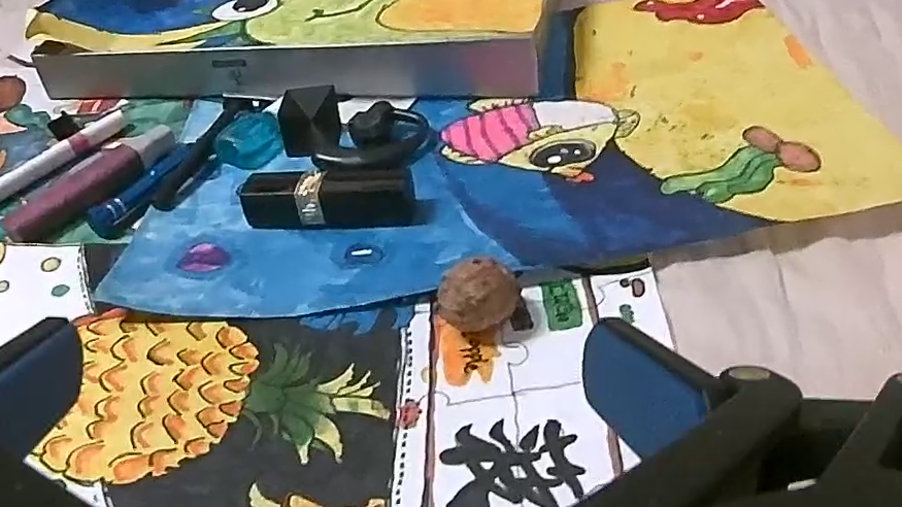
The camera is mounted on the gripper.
required jaw opening for the walnut at pixel (476,296) (centimetres):
3
less depth (the blue pen at pixel (115,212) vs the walnut at pixel (476,296)):
walnut
